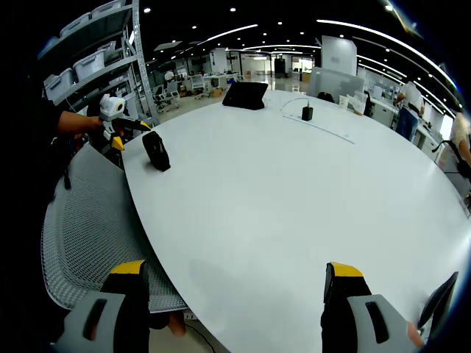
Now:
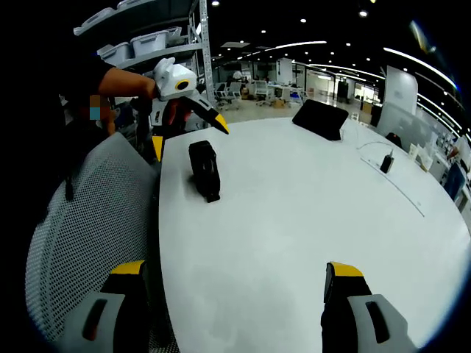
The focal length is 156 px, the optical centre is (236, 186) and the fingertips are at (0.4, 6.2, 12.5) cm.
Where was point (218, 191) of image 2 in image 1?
[168, 163]
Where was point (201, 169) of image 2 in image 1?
[153, 149]
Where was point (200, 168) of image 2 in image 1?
[152, 149]
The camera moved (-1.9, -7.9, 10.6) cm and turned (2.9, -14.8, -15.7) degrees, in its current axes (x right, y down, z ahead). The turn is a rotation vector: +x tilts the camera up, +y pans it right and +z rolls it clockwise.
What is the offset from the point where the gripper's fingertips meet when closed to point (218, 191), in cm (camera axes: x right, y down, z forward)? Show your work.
Same point in image 1: (168, 163)
Lens distortion: too large to triangulate
Depth by eye ≈ 28.2 cm
Right of the camera ≈ -3.4 cm
Down from the camera ≈ 1.0 cm
Offset = (right, down, depth) - fingertips = (-3.4, 1.0, 28.2) - (0.4, 6.2, 12.5) = (-3.8, -5.2, 15.7) cm
Would closing now pinch that exact spot? no
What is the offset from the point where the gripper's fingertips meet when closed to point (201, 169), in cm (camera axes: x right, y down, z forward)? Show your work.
Same point in image 1: (153, 149)
Lens distortion: too large to triangulate
Depth by eye ≈ 27.2 cm
Right of the camera ≈ -6.4 cm
Down from the camera ≈ -3.0 cm
Offset = (right, down, depth) - fingertips = (-6.4, -3.0, 27.2) - (0.4, 6.2, 12.5) = (-6.8, -9.2, 14.7) cm
Would closing now pinch that exact spot? no
